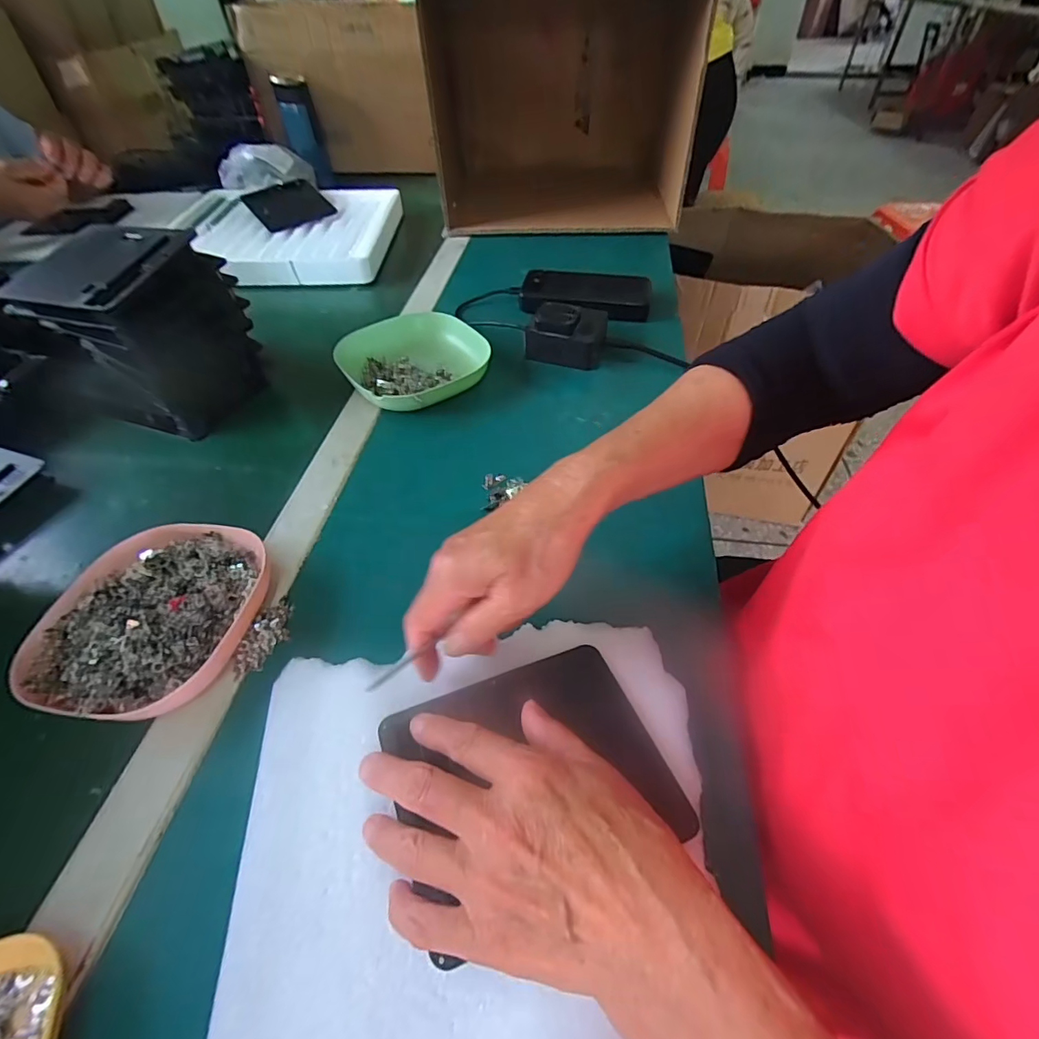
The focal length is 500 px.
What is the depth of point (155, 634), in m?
0.317
